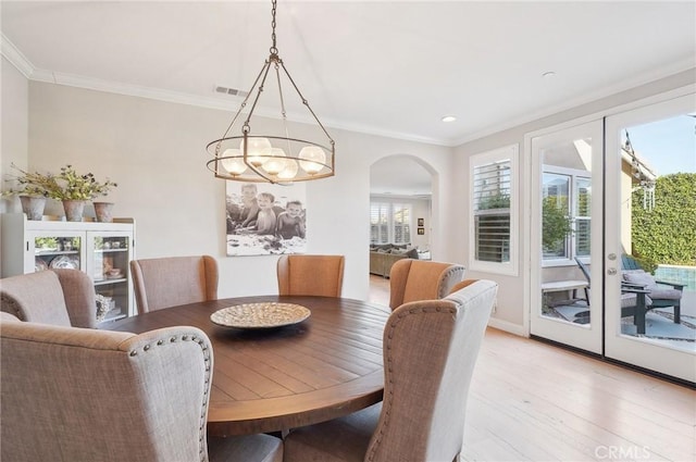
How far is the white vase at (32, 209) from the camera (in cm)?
237.5
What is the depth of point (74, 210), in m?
2.553
